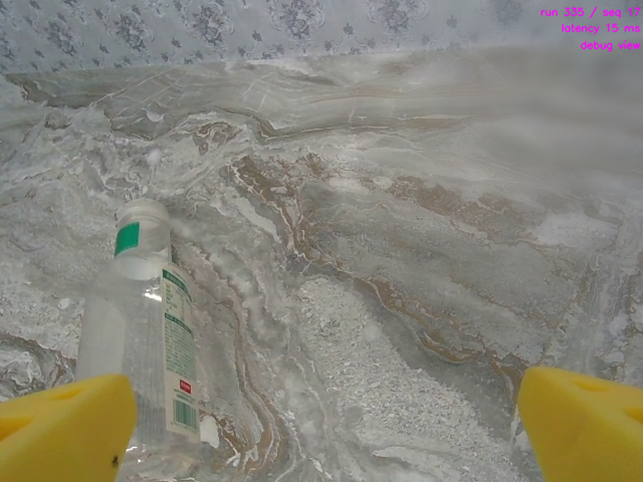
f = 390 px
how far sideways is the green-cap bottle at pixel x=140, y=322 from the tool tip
left by 4.4in
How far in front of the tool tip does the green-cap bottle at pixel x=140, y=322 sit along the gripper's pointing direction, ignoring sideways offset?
5.0in
